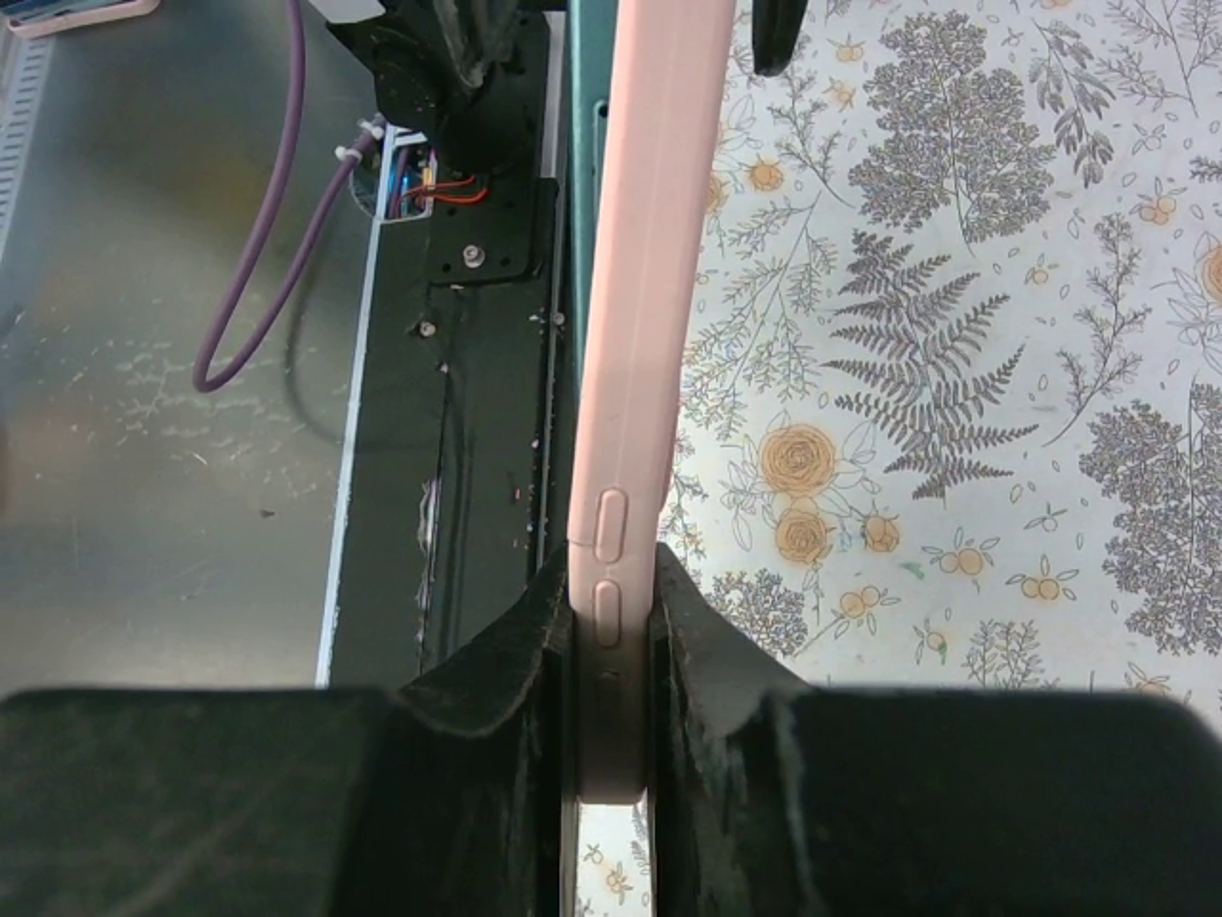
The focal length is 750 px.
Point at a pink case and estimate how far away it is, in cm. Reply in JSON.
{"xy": [673, 42], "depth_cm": 7.7}
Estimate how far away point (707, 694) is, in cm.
7.5
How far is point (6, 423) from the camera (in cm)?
54.5
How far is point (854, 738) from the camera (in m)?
0.033
